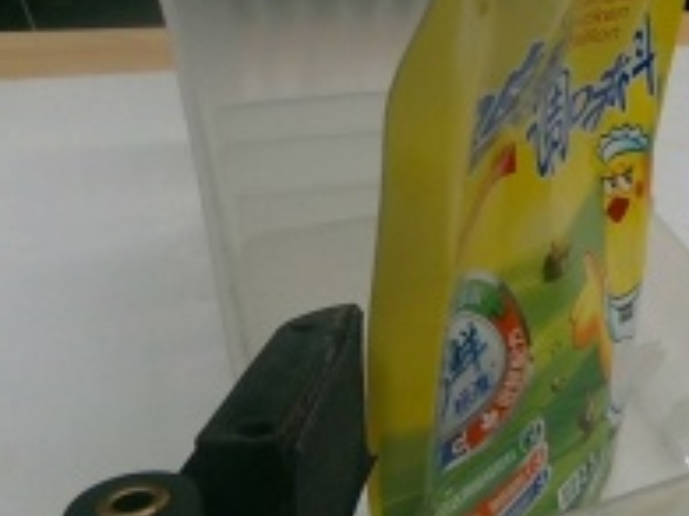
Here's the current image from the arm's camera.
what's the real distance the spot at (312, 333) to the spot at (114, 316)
about 20.3 cm
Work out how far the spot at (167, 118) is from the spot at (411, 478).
about 30.0 cm
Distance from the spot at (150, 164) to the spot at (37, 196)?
about 4.7 cm
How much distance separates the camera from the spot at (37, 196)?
about 33.5 cm
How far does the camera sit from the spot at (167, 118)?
about 38.6 cm
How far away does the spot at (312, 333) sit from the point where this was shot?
about 9.2 cm
